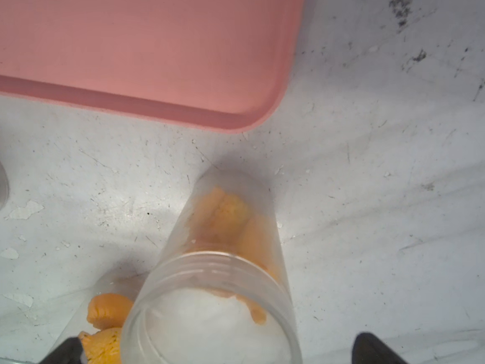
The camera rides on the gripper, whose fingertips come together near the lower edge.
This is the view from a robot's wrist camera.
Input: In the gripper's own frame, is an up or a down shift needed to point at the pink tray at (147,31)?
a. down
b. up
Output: b.
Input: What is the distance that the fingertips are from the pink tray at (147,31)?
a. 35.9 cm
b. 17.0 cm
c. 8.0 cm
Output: b.
